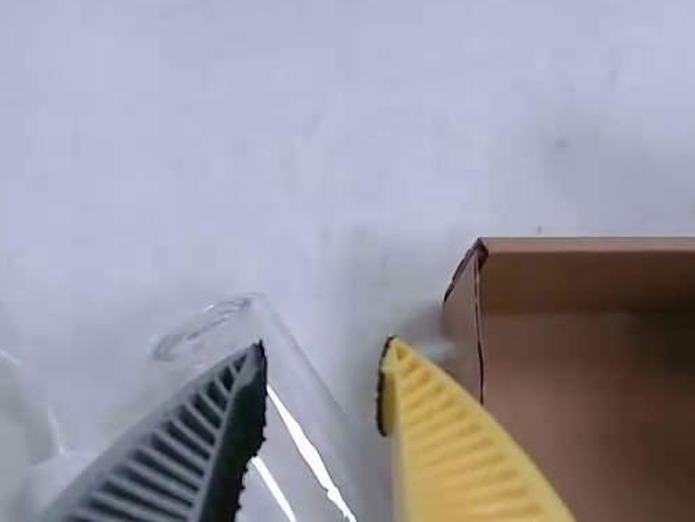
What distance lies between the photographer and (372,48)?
29.2cm

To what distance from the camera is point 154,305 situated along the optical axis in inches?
9.00

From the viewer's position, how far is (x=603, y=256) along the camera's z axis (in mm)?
182

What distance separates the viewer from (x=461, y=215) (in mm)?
254

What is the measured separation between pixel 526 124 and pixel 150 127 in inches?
6.43

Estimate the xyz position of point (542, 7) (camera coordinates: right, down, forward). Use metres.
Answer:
(0.093, -0.121, 0.305)

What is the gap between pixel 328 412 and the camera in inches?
8.35

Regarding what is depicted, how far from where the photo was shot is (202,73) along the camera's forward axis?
11.13 inches

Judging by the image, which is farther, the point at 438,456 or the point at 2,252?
the point at 2,252

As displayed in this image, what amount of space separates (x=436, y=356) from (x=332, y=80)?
0.136 meters

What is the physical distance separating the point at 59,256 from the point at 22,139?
0.207 feet

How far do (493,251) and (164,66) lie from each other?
0.185 metres

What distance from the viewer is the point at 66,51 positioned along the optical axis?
11.31 inches

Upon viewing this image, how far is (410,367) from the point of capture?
0.420 ft

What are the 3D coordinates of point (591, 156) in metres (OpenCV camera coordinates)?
(0.100, -0.043, 0.263)

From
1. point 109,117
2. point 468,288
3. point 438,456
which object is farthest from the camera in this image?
point 109,117

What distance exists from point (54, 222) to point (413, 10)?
0.628 ft

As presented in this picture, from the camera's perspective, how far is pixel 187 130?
26.9 centimetres

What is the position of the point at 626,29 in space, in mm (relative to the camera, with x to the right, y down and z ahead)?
(129, -107, 298)

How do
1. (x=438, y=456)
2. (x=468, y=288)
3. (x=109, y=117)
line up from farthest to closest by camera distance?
(x=109, y=117) → (x=468, y=288) → (x=438, y=456)

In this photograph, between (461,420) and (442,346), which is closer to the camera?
(461,420)
